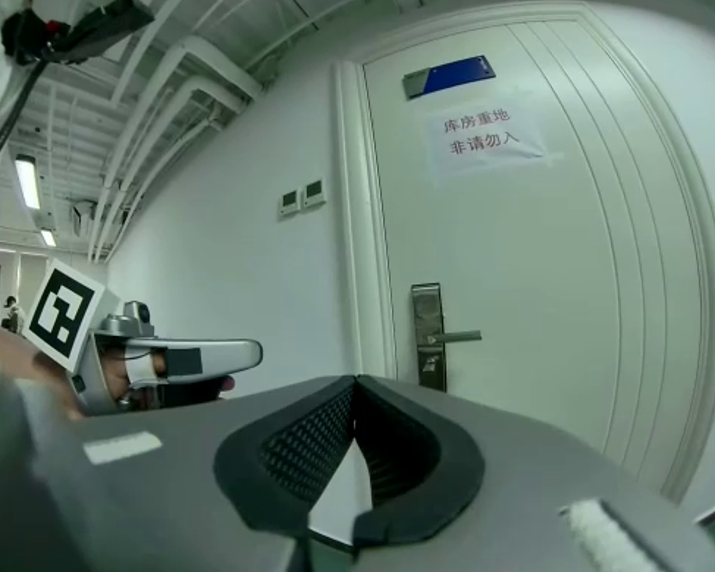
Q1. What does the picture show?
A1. A wide-angle view from a gripper facing a closed pale door with a Chinese sign on it, with another handheld device bearing a black-and-white marker at the left.

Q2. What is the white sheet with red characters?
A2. A paper sign on the door

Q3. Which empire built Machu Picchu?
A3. Machu Picchu was built by the Inca Empire.

Q4. Checking: how far is the lock plate @ (427, 333) from my camera right now in cm?
A4. approx. 53.5 centimetres

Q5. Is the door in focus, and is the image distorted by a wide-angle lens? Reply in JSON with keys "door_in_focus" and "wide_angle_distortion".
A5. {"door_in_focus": true, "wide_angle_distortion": true}

